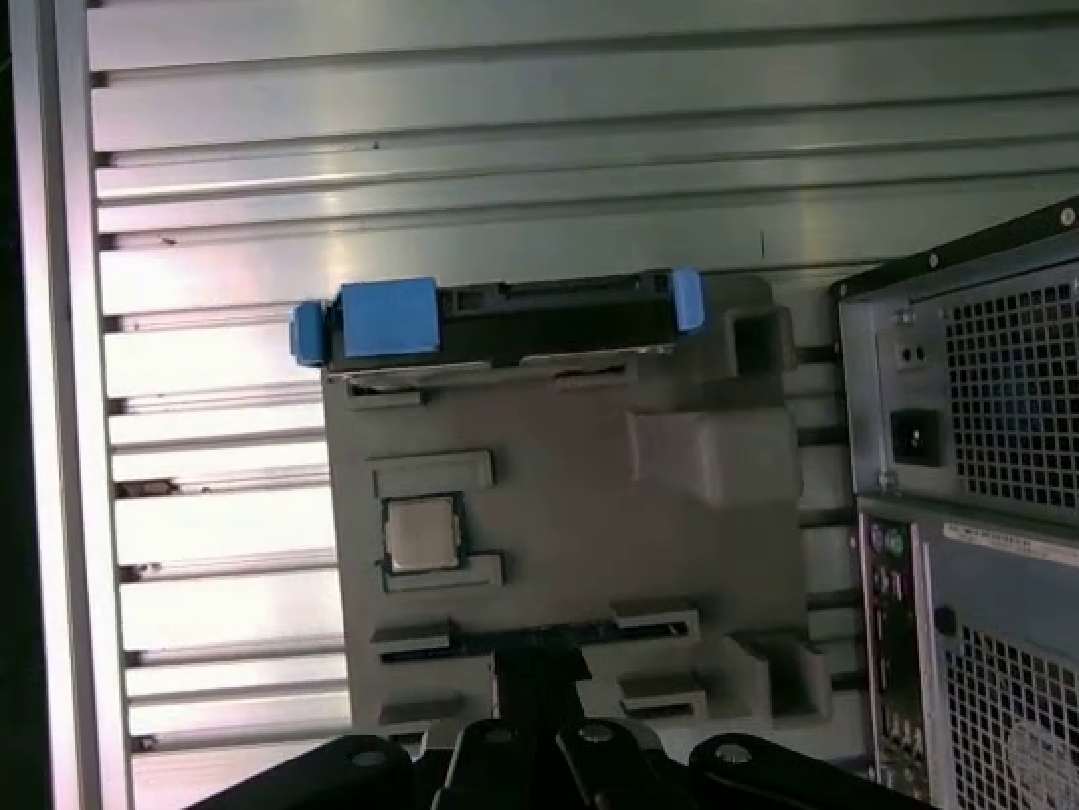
Q: would the processor chip be more than 0.02 meters across
Reply YES or NO.
A: YES
Q: Straight-line distance, the stand seen at (549, 470) to the processor chip seen at (420, 533) (m)? Answer in a sentence.
A: The direct distance between the stand and the processor chip works out to 0.067 meters.
